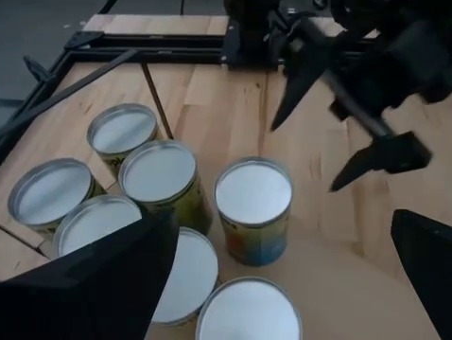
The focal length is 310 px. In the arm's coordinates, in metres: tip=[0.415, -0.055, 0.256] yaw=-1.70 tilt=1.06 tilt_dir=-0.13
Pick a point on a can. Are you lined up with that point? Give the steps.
Can: at (253, 187)
Spot straight below the gripper: (283, 317)
Offset right in the image ≈ -0.021 m
Offset up in the image ≈ 0.103 m
Image right, in the arm's axes = (cos(yaw), sin(yaw)) = (cos(-1.70), sin(-1.70)) = (-0.129, -0.992)
Image up, in the arm's axes = (-sin(yaw), cos(yaw)) = (0.992, -0.129)
Move = offset right × image right + offset up × image up = -0.021 × (-0.129, -0.992) + 0.103 × (0.992, -0.129) = (0.105, 0.008) m
Target = tip + move = (0.415, -0.055) + (0.105, 0.008) = (0.520, -0.047) m
Length of the move = √(0.105² + 0.008²) = 0.105 m
Lined up (within 0.02 m)? 0.105 ≥ 0.02, so no
